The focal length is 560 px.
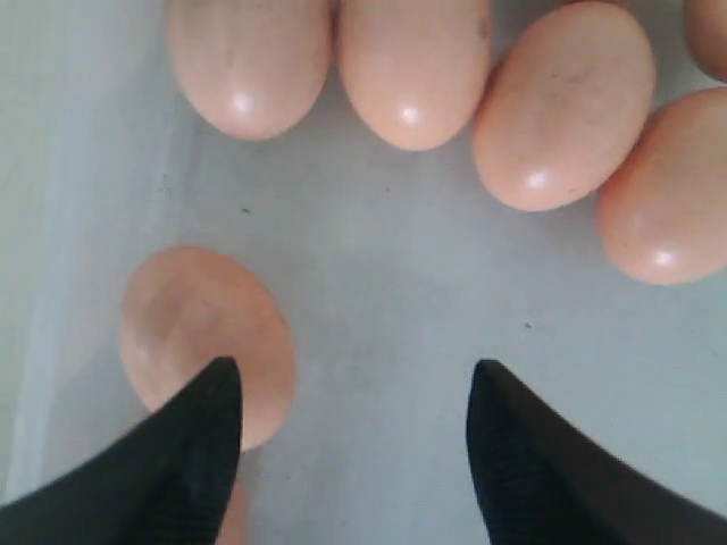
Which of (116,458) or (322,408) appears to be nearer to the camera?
(116,458)

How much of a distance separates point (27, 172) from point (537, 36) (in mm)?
153

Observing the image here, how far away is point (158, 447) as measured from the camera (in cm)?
8.1

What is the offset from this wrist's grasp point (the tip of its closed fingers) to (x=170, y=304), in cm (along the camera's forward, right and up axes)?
(2.0, -4.7, 1.8)

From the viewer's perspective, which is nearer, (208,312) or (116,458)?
(116,458)

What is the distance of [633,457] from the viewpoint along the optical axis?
204 mm

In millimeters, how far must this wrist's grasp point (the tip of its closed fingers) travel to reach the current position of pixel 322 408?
74

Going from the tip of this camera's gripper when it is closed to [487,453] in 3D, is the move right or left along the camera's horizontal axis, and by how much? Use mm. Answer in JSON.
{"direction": "right", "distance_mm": 24}

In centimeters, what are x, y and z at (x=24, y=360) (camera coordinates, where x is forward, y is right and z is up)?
(17.8, -10.6, -3.5)

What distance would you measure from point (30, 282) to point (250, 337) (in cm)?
8.3

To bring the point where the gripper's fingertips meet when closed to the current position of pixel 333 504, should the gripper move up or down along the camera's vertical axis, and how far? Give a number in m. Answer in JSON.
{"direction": "down", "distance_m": 0.056}

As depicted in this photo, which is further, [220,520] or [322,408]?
[322,408]

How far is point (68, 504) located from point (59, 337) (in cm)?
12.7

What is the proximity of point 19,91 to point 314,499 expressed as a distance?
16.0cm

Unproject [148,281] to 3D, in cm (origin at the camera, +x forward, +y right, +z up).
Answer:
(14.4, -5.5, -0.8)

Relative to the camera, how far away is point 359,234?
184 mm

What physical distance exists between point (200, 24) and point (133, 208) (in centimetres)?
6.7

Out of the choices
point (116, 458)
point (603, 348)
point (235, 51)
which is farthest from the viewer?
point (603, 348)

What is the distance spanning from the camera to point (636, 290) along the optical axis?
0.642 feet

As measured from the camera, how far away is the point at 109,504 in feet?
0.219

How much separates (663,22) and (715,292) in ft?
0.309

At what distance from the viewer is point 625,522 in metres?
0.064

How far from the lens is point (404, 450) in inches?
7.65

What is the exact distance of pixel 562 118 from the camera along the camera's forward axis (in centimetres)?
14.2

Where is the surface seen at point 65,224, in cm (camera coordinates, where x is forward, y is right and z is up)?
(17.4, -9.2, 0.8)

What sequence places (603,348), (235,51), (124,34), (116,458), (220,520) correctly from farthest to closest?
(603,348) → (124,34) → (235,51) → (220,520) → (116,458)

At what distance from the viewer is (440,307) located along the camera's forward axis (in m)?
0.190
